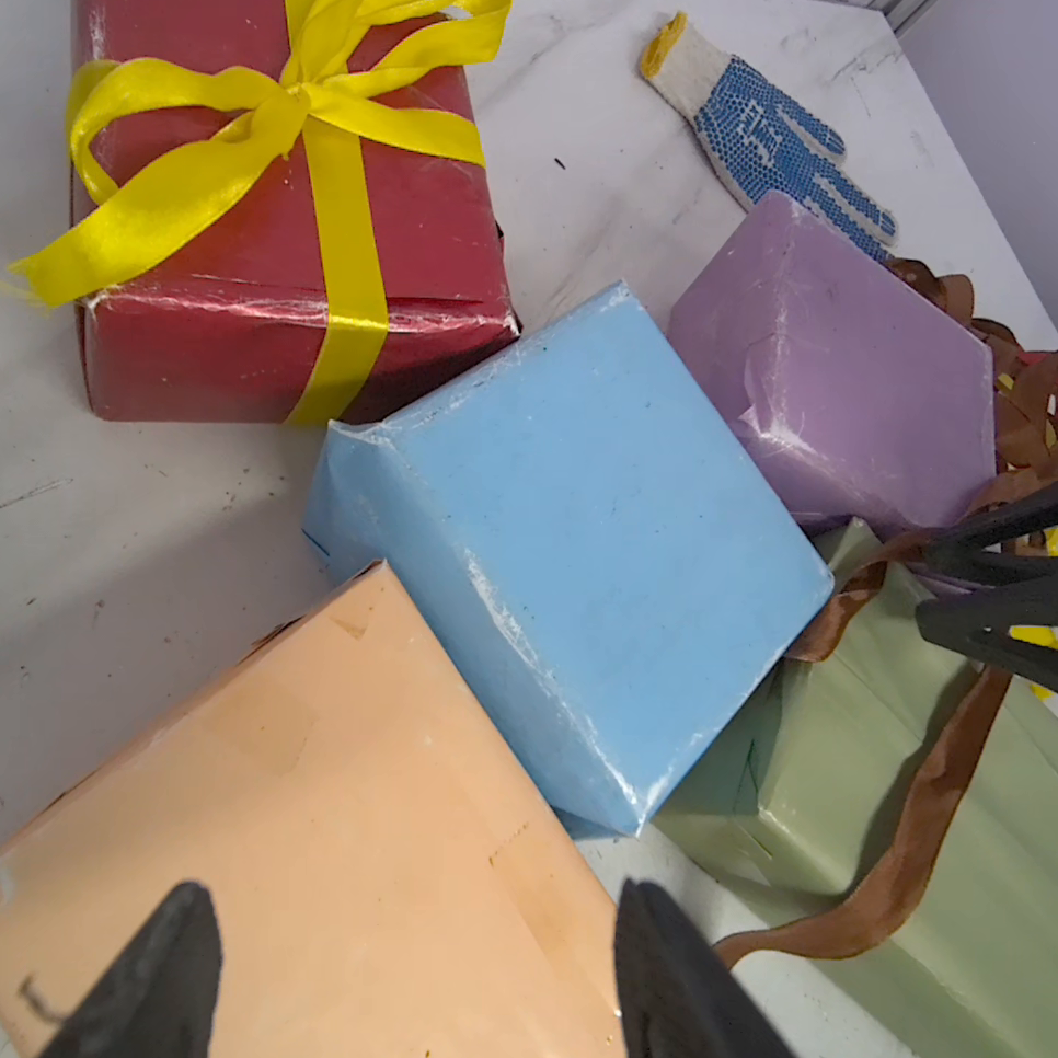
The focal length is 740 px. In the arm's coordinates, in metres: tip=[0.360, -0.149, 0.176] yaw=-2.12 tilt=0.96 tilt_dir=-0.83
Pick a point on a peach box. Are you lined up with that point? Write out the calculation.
Peach box: at (330, 882)
Spot straight below the gripper: (281, 902)
Gap right in the picture ≈ 0.012 m
Gap up in the picture ≈ 0.004 m
Picture right, in the arm's axes = (cos(yaw), sin(yaw)) = (cos(-2.12), sin(-2.12)) = (-0.522, -0.853)
Picture up, in the arm's axes = (-sin(yaw), cos(yaw)) = (0.853, -0.522)
Move = gap right × picture right + gap up × picture up = 0.012 × (-0.522, -0.853) + 0.004 × (0.853, -0.522) = (-0.003, -0.012) m
Target = tip + move = (0.360, -0.149) + (-0.003, -0.012) = (0.357, -0.161) m
Length of the move = √((-0.003)² + (-0.012)²) = 0.012 m
Lined up (within 0.02 m)? 0.012 < 0.02, so yes
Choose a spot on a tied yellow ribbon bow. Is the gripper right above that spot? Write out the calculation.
Tied yellow ribbon bow: at (295, 104)
Spot straight below the gripper: (281, 902)
Gap right in the picture ≈ -0.020 m
Gap up in the picture ≈ 0.205 m
Picture right, in the arm's axes = (cos(yaw), sin(yaw)) = (cos(-2.12), sin(-2.12)) = (-0.522, -0.853)
Picture up, in the arm's axes = (-sin(yaw), cos(yaw)) = (0.853, -0.522)
Move = gap right × picture right + gap up × picture up = -0.020 × (-0.522, -0.853) + 0.205 × (0.853, -0.522) = (0.185, -0.090) m
Target = tip + move = (0.360, -0.149) + (0.185, -0.090) = (0.545, -0.239) m
Length of the move = √(0.185² + (-0.090)²) = 0.206 m
Lined up (within 0.02 m)? 0.206 ≥ 0.02, so no
